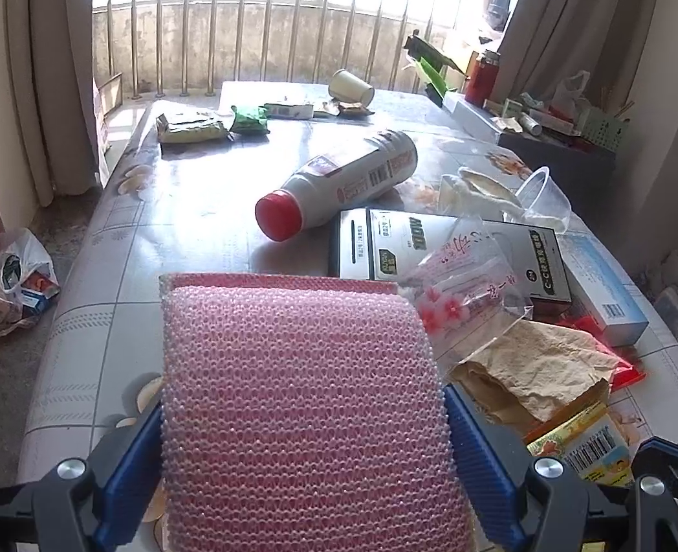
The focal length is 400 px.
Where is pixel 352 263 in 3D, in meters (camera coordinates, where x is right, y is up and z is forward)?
(0.010, 0.009, 0.293)

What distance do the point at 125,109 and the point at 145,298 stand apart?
79.62 inches

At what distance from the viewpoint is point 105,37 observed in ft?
5.349

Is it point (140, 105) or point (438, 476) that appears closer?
point (438, 476)

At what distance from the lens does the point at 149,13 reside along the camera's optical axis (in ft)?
5.294

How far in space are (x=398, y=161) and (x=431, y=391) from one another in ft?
1.051

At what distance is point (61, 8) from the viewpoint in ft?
2.316

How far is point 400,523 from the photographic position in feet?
0.271

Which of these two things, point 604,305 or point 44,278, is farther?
point 44,278

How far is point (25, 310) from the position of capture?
0.708 m

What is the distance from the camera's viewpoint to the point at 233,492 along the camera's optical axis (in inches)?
3.02

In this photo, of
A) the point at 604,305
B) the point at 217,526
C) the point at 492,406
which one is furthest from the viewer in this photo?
the point at 604,305

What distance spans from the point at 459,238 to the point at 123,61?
2.277 m

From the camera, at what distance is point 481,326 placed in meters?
0.258

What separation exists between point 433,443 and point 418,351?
29mm

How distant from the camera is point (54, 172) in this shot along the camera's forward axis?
103.2 cm

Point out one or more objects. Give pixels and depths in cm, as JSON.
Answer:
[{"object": "crumpled paper", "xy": [536, 365], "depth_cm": 24.8}, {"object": "paper cup", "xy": [352, 87], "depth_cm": 78.2}, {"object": "box", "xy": [601, 291], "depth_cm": 31.1}, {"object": "bottle", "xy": [339, 185], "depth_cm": 33.4}]

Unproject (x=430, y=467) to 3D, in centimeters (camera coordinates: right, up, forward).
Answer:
(2.4, -4.9, 9.2)
